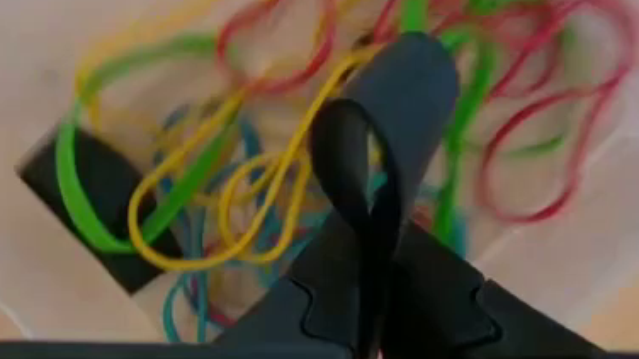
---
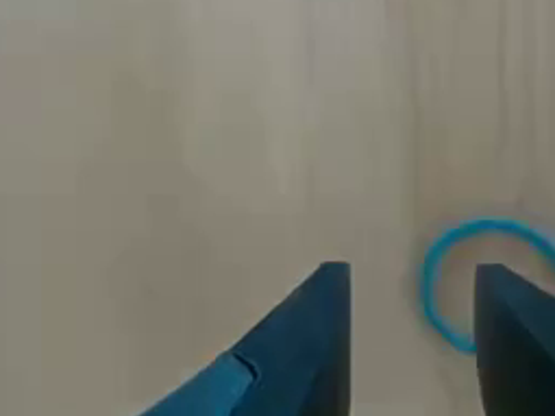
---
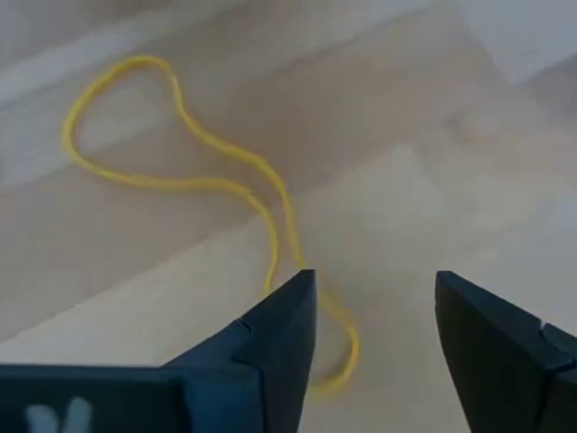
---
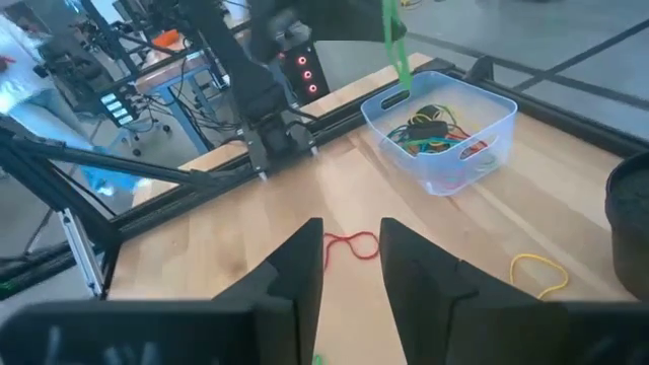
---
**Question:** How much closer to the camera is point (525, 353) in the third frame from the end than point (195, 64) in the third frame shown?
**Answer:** 7.2 cm

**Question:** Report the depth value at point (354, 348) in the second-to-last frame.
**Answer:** 13.0 cm

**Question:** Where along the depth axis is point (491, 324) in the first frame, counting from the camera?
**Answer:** 6.4 cm

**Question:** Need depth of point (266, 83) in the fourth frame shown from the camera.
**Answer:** 55.1 cm

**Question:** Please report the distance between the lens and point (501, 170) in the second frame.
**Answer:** 14.6 cm

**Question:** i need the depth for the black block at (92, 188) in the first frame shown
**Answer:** 15.4 cm

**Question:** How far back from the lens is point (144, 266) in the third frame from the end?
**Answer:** 16.2 cm

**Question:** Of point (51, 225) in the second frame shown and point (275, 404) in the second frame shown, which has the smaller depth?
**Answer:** Point (275, 404) in the second frame shown

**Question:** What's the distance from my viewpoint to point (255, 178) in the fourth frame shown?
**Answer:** 62.5 cm

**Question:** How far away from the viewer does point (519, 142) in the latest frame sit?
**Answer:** 46.4 cm

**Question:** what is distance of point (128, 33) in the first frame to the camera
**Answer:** 18.1 cm

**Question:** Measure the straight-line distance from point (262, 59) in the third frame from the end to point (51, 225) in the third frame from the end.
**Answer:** 6.2 cm

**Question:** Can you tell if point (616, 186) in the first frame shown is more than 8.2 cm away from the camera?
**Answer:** Yes

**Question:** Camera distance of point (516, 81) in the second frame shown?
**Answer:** 14.4 cm

